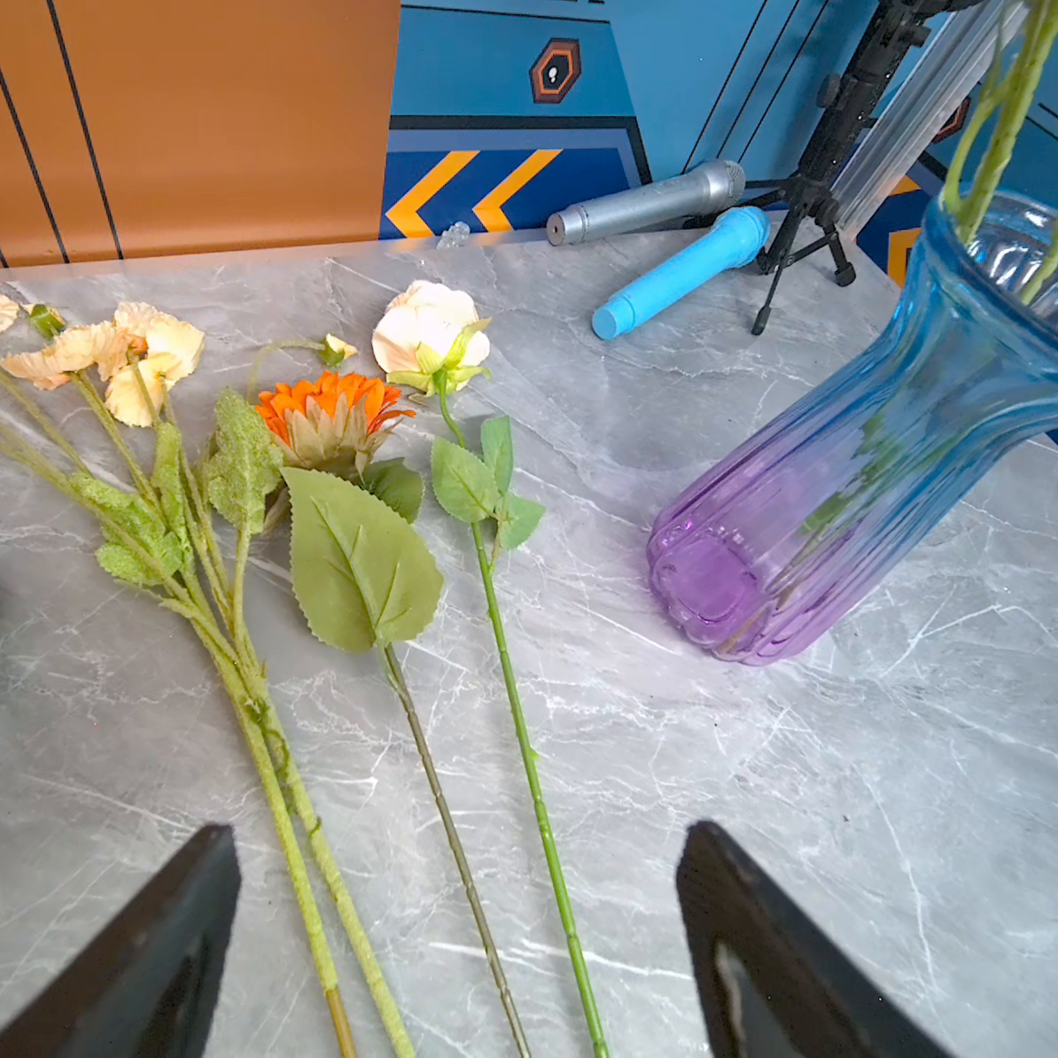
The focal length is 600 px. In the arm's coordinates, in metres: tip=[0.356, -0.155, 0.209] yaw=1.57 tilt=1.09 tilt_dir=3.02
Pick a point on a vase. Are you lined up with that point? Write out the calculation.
Vase: pixel (792, 528)
Where the gripper would land if it went straight down: (366, 921)
Offset right in the picture ≈ 0.181 m
Offset up in the picture ≈ 0.145 m
Picture right, in the arm's axes = (cos(yaw), sin(yaw)) = (cos(1.57), sin(1.57)) = (0.001, 1.000)
Picture up, in the arm's axes = (-sin(yaw), cos(yaw)) = (-1.000, 0.001)
Move = offset right · picture right + offset up · picture up = 0.181 · (0.001, 1.000) + 0.145 · (-1.000, 0.001) = (-0.145, 0.181) m
Target = tip + move = (0.356, -0.155) + (-0.145, 0.181) = (0.211, 0.026) m
Length of the move = √((-0.145)² + 0.181²) = 0.232 m
Lined up (within 0.02 m)? 0.232 ≥ 0.02, so no
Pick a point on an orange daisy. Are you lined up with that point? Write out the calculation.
Orange daisy: pixel (331, 421)
Where the gripper would land if it went straight down: (366, 921)
Offset right in the picture ≈ -0.040 m
Offset up in the picture ≈ 0.197 m
Picture right, in the arm's axes = (cos(yaw), sin(yaw)) = (cos(1.57), sin(1.57)) = (0.001, 1.000)
Picture up, in the arm's axes = (-sin(yaw), cos(yaw)) = (-1.000, 0.001)
Move = offset right · picture right + offset up · picture up = -0.040 · (0.001, 1.000) + 0.197 · (-1.000, 0.001) = (-0.197, -0.040) m
Target = tip + move = (0.356, -0.155) + (-0.197, -0.040) = (0.159, -0.195) m
Length of the move = √((-0.197)² + (-0.040)²) = 0.201 m
Lined up (within 0.02 m)? 0.201 ≥ 0.02, so no
